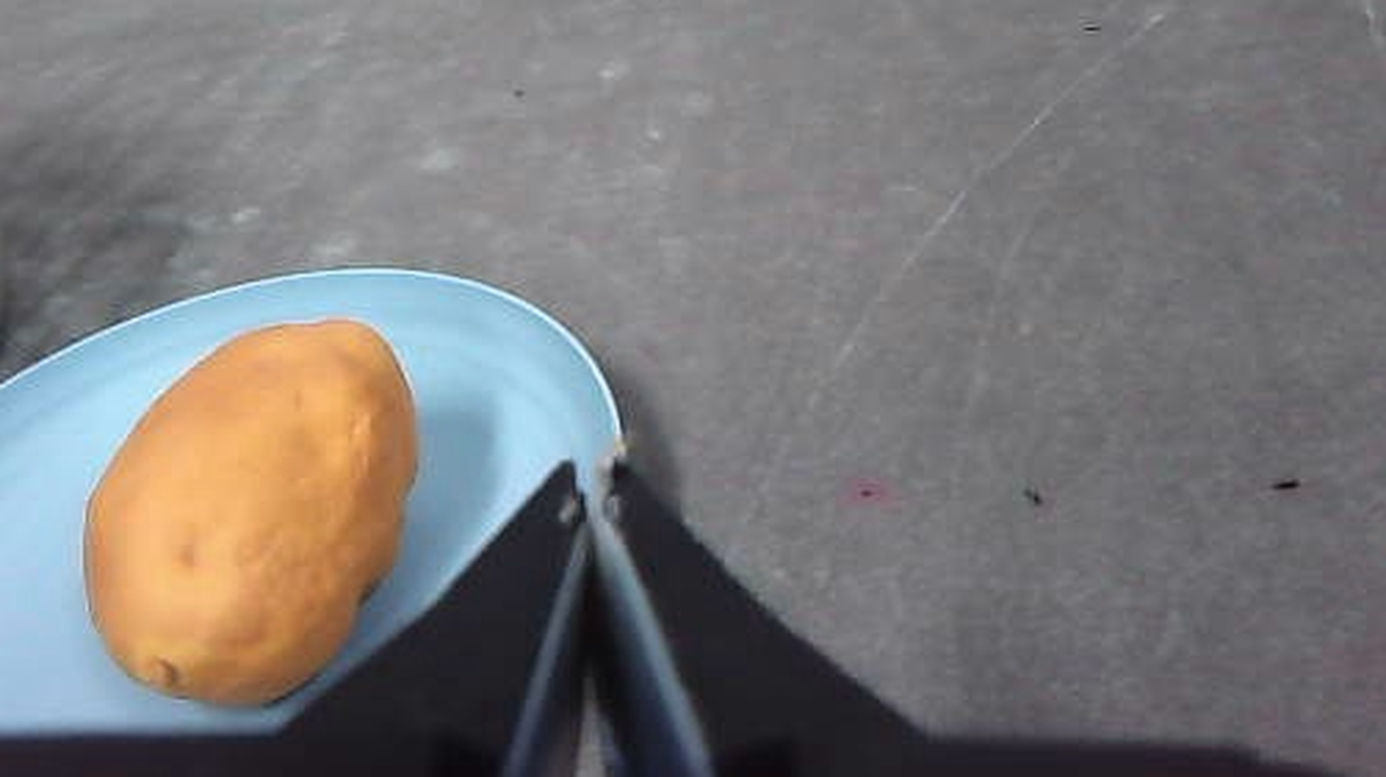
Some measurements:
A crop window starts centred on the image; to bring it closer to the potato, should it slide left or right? left
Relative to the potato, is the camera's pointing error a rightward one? yes
